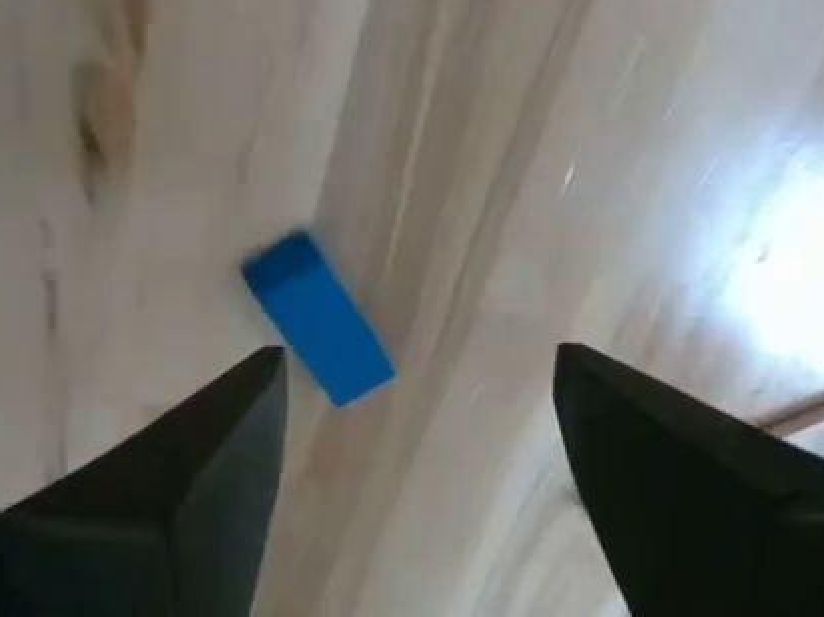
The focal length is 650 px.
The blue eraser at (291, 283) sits 6.6 centimetres from the gripper's fingertips.
